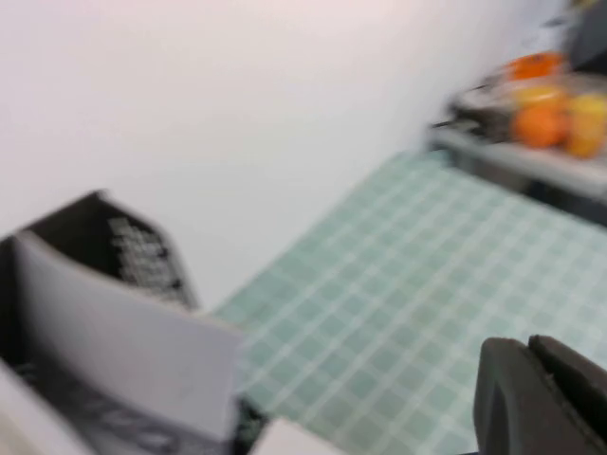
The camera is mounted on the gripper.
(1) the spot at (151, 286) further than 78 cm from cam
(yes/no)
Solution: No.
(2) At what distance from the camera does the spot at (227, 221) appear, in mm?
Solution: About 704 mm.
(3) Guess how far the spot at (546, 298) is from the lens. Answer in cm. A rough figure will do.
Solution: About 82 cm.
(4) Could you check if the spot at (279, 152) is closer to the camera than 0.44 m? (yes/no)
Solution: No.
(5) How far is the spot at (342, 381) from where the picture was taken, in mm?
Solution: About 702 mm.
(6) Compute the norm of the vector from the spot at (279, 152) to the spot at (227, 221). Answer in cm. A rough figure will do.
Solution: About 11 cm.
